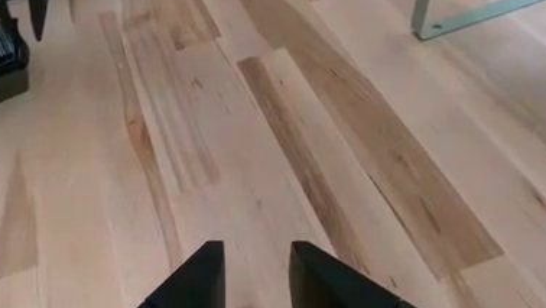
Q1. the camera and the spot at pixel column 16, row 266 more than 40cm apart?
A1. nope

